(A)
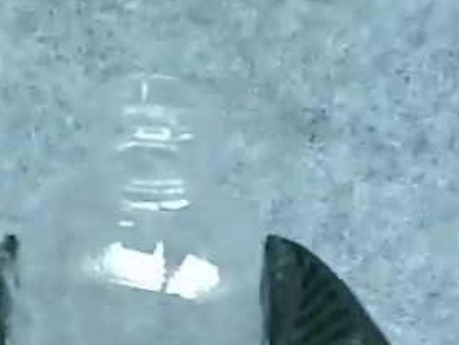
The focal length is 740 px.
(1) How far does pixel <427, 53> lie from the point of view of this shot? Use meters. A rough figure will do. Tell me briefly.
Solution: From the lens, pixel <427, 53> is about 0.20 meters away.
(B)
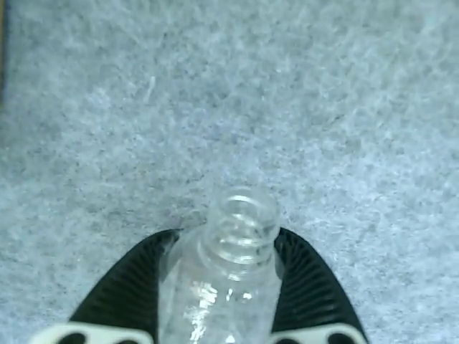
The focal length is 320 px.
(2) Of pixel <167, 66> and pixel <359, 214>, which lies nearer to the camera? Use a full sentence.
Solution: Between pixel <167, 66> and pixel <359, 214>, the one closer to the camera is pixel <167, 66>.
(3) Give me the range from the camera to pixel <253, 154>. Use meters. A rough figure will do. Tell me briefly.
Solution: Looking through the camera, pixel <253, 154> is about 0.13 meters away.
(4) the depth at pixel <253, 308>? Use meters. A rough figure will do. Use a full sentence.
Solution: From the viewpoint of this photo, pixel <253, 308> is 0.14 meters away.
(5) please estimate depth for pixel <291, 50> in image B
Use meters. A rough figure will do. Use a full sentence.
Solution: In camera coordinates, pixel <291, 50> in image B has a depth of 0.11 meters.
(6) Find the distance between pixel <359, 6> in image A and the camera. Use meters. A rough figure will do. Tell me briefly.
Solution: The depth at pixel <359, 6> in image A is 0.19 meters.
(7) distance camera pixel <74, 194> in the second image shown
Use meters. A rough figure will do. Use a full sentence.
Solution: The depth of pixel <74, 194> in the second image shown is 0.15 meters.
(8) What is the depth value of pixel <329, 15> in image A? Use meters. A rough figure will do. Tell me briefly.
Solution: The depth at pixel <329, 15> in image A is 0.19 meters.
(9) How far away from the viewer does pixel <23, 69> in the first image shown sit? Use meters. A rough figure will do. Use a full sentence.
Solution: Measured from the camera, pixel <23, 69> in the first image shown is 0.18 meters away.
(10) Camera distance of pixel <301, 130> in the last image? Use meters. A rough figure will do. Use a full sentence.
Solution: The depth of pixel <301, 130> in the last image is 0.13 meters.
